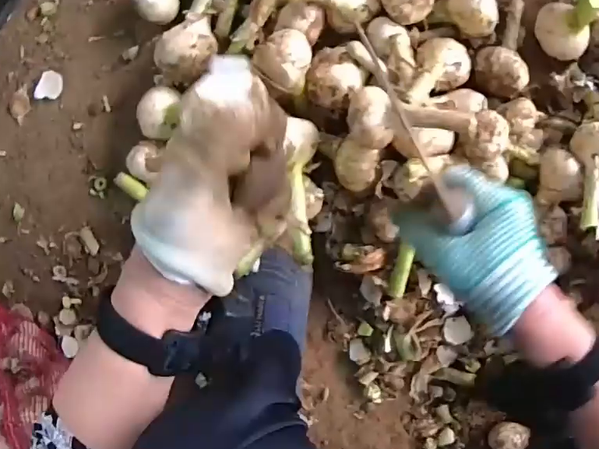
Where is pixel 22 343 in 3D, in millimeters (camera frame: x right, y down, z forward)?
(-329, 149, 487)

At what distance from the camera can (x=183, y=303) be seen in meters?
0.277

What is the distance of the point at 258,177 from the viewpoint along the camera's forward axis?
0.281 metres

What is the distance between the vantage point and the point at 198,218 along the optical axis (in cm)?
23.8

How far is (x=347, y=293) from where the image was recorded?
515 millimetres

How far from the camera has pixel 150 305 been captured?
0.263 metres

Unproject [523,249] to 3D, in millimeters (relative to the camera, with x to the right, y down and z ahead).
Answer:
(137, 18, 273)

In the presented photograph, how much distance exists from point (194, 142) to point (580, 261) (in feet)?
1.432

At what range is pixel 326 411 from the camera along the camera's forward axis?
1.852 ft

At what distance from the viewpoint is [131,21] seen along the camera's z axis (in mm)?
506

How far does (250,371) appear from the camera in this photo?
1.096ft

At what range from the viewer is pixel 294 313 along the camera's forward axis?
496mm

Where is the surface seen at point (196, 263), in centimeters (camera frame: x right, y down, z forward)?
(-5.4, 2.1, 24.9)
